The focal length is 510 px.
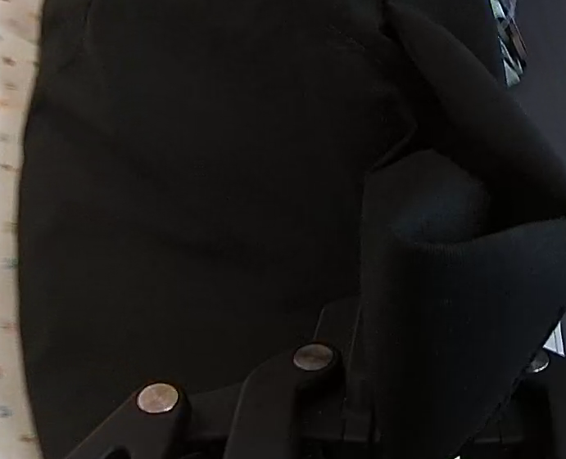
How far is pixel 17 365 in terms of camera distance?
0.251 meters

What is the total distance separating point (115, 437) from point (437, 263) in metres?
0.054

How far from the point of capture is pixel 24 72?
1.012 feet

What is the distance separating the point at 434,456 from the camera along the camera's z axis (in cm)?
7.5

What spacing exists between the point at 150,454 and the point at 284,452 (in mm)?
19

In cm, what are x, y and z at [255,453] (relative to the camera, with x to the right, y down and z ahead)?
(-0.5, 3.1, 6.6)

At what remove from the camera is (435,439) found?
2.84 inches

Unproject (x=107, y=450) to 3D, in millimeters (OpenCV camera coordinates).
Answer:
(-28, 33, 67)

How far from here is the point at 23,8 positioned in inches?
12.48

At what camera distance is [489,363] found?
66mm

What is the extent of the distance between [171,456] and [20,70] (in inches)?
12.64

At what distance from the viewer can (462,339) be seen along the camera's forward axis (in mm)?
63

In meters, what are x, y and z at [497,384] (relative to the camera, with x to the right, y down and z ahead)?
(0.030, 0.024, 0.069)

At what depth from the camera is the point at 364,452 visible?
0.244 feet

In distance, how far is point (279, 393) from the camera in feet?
0.257
